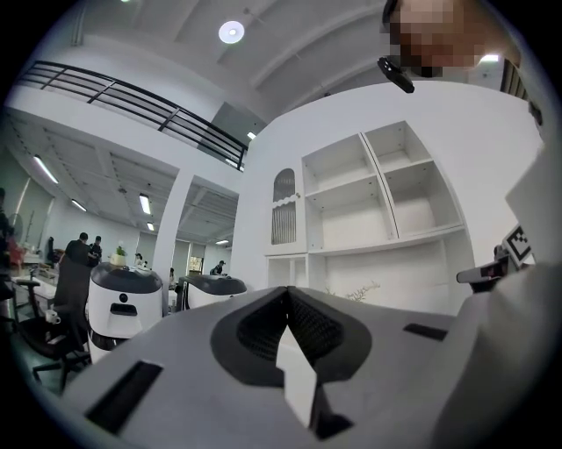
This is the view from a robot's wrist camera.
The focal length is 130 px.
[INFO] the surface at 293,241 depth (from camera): 0.69 m
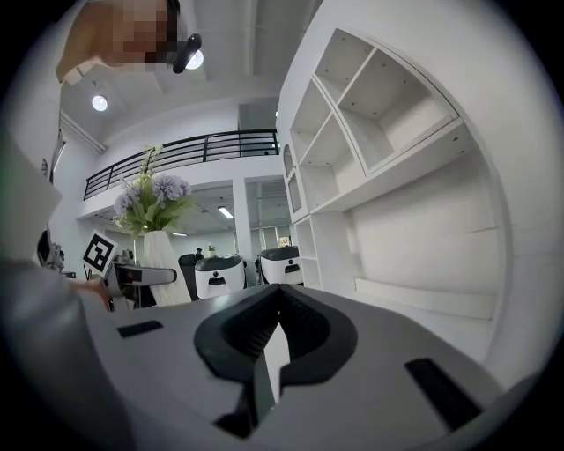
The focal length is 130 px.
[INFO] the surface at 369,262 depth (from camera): 0.67 m
